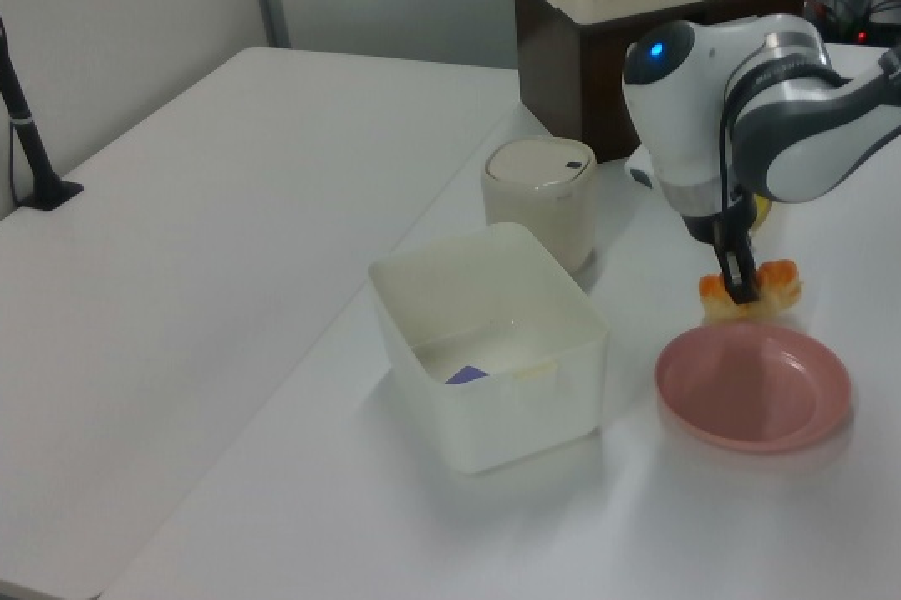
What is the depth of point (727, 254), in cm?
104.5
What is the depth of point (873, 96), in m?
0.798
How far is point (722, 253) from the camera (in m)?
1.041
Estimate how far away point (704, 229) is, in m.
1.020
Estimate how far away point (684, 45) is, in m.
0.868
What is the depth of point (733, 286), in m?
1.046
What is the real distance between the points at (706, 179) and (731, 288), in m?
0.145
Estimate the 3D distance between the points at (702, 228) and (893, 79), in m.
0.270
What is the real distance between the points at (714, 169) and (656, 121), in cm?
8.4
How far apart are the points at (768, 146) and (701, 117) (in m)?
0.089
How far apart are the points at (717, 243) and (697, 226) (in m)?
0.030
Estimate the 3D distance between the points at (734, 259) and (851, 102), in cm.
26.7
